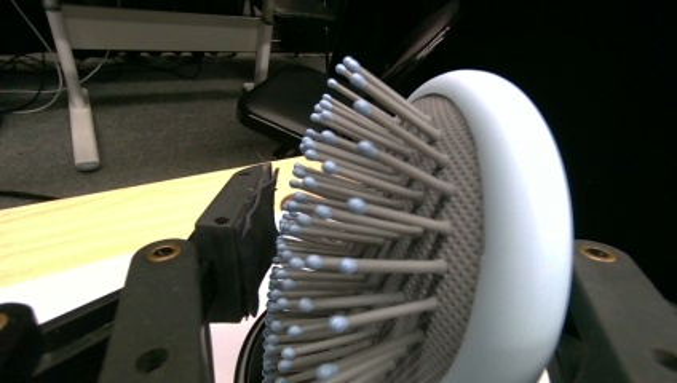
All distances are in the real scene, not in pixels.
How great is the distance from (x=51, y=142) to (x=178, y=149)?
399 mm

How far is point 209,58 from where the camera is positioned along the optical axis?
1.94 metres

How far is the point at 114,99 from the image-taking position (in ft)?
4.77

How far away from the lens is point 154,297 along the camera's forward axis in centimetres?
6.5

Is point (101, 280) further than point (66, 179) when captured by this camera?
No

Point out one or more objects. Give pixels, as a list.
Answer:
- bristles (352, 240)

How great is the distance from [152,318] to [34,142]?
150.5 cm

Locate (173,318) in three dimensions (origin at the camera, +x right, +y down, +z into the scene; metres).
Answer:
(-0.029, 0.022, 0.061)

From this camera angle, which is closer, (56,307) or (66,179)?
(56,307)

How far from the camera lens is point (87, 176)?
3.697 ft

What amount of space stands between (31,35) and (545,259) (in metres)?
1.91

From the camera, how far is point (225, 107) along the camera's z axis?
5.325 feet

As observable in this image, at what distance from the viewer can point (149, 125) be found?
1.39 m

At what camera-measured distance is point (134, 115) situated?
1415mm

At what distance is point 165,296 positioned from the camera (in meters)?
0.07

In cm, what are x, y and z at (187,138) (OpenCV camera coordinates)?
(-60.8, -21.8, 139.3)

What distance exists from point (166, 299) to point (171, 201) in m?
0.31

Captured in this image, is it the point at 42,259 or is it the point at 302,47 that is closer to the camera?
the point at 42,259
